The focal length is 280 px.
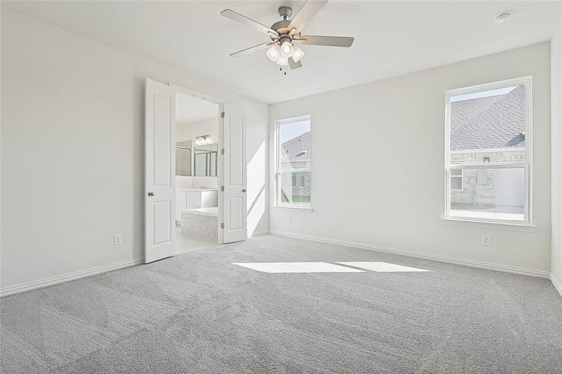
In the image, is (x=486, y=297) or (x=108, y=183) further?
(x=108, y=183)

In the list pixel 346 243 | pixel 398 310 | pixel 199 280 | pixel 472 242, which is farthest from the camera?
pixel 346 243

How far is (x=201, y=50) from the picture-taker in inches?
133

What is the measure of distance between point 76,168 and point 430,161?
4.35 meters

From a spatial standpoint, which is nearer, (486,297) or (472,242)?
(486,297)

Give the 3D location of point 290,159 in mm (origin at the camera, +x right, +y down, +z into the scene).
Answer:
(183, -543, 5512)

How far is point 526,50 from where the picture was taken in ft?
10.6

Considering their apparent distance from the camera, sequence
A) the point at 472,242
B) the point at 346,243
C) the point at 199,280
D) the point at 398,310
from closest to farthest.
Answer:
the point at 398,310
the point at 199,280
the point at 472,242
the point at 346,243

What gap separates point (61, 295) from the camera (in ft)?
8.38

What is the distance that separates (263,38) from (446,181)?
2967mm

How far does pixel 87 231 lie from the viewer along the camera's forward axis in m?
3.13

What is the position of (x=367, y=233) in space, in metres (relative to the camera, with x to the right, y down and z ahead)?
(1.36, 0.74, 4.46)

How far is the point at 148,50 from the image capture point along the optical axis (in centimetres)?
339

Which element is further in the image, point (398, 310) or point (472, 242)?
point (472, 242)

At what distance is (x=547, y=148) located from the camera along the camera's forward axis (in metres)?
3.08

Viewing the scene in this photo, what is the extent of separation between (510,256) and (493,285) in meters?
0.70

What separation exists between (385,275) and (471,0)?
9.09 feet

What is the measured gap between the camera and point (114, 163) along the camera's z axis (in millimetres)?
3363

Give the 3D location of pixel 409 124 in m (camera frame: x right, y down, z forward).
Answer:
(1.85, -0.89, 4.05)

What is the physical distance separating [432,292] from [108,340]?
2705 millimetres

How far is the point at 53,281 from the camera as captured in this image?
112 inches

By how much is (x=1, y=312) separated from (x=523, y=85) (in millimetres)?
5594

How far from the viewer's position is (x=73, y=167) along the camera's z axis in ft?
9.89
